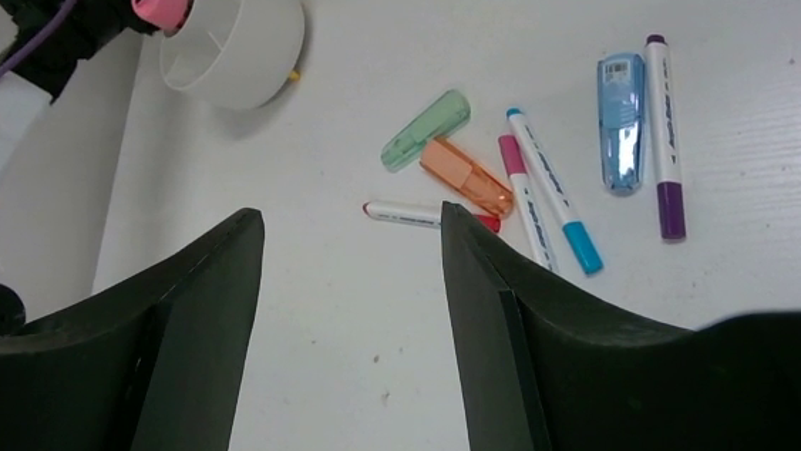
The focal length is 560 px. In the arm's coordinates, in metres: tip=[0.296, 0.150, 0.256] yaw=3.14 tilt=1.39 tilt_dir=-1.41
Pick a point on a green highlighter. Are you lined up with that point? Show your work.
Green highlighter: at (446, 115)
Spot straight below the gripper: (650, 317)
Offset right in the picture ≈ -0.110 m
Offset up in the picture ≈ 0.161 m
Picture right, in the arm's axes = (cos(yaw), sin(yaw)) = (cos(3.14), sin(3.14)) = (-1.000, 0.002)
Picture up, in the arm's axes = (-sin(yaw), cos(yaw)) = (-0.002, -1.000)
Move = offset right * picture right + offset up * picture up = -0.110 * (-1.000, 0.002) + 0.161 * (-0.002, -1.000) = (0.110, -0.161) m
Goal = tip + move = (0.296, 0.150) + (0.110, -0.161) = (0.406, -0.011) m
Length of the move = sqrt(0.110^2 + (-0.161)^2) = 0.195 m
Lined up (within 0.02 m)? 0.195 >= 0.02, so no
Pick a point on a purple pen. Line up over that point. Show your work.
Purple pen: at (660, 105)
Spot straight below the gripper: (650, 317)
Offset right in the picture ≈ 0.035 m
Offset up in the picture ≈ 0.113 m
Picture right, in the arm's axes = (cos(yaw), sin(yaw)) = (cos(3.14), sin(3.14)) = (-1.000, 0.002)
Picture up, in the arm's axes = (-sin(yaw), cos(yaw)) = (-0.002, -1.000)
Move = offset right * picture right + offset up * picture up = 0.035 * (-1.000, 0.002) + 0.113 * (-0.002, -1.000) = (-0.035, -0.113) m
Goal = tip + move = (0.296, 0.150) + (-0.035, -0.113) = (0.261, 0.037) m
Length of the move = sqrt((-0.035)^2 + (-0.113)^2) = 0.118 m
Lined up before moving (within 0.02 m)? 0.118 >= 0.02, so no
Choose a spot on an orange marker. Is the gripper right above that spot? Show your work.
Orange marker: at (443, 161)
Spot straight below the gripper: (650, 317)
Offset right in the picture ≈ -0.115 m
Offset up in the picture ≈ 0.123 m
Picture right, in the arm's axes = (cos(yaw), sin(yaw)) = (cos(3.14), sin(3.14)) = (-1.000, 0.002)
Picture up, in the arm's axes = (-sin(yaw), cos(yaw)) = (-0.002, -1.000)
Move = offset right * picture right + offset up * picture up = -0.115 * (-1.000, 0.002) + 0.123 * (-0.002, -1.000) = (0.115, -0.123) m
Goal = tip + move = (0.296, 0.150) + (0.115, -0.123) = (0.411, 0.027) m
Length of the move = sqrt(0.115^2 + (-0.123)^2) = 0.168 m
Lined up (within 0.02 m)? 0.168 >= 0.02, so no
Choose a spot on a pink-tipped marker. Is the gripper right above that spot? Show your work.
Pink-tipped marker: at (161, 2)
Spot straight below the gripper: (650, 317)
Offset right in the picture ≈ -0.312 m
Offset up in the picture ≈ 0.298 m
Picture right, in the arm's axes = (cos(yaw), sin(yaw)) = (cos(3.14), sin(3.14)) = (-1.000, 0.002)
Picture up, in the arm's axes = (-sin(yaw), cos(yaw)) = (-0.002, -1.000)
Move = offset right * picture right + offset up * picture up = -0.312 * (-1.000, 0.002) + 0.298 * (-0.002, -1.000) = (0.311, -0.299) m
Goal = tip + move = (0.296, 0.150) + (0.311, -0.299) = (0.607, -0.149) m
Length of the move = sqrt(0.311^2 + (-0.299)^2) = 0.431 m
Lined up (within 0.02 m)? 0.431 >= 0.02, so no
